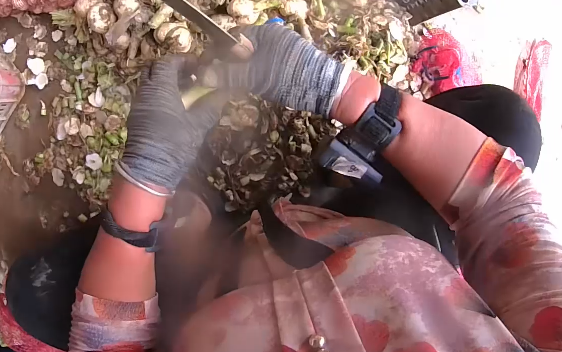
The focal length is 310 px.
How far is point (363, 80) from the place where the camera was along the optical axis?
10.21 inches

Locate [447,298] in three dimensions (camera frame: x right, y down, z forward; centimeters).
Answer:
(12.0, 8.7, 18.4)

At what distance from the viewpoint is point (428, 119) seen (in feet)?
0.837

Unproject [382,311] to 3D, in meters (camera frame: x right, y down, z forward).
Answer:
(0.073, 0.094, 0.194)

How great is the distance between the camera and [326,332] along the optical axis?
7.69 inches

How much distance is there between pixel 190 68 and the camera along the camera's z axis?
0.993 ft

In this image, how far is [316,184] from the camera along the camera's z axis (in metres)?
0.727

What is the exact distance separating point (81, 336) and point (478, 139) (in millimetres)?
426

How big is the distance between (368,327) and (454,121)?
19.2cm

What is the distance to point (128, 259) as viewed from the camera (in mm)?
259

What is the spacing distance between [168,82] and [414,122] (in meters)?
0.229

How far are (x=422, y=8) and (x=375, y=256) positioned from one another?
57.8 cm

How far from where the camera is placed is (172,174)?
273 mm

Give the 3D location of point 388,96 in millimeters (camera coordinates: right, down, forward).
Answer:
(97, -68, 258)

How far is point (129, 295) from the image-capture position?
26.1cm

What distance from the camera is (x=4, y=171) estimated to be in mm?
619
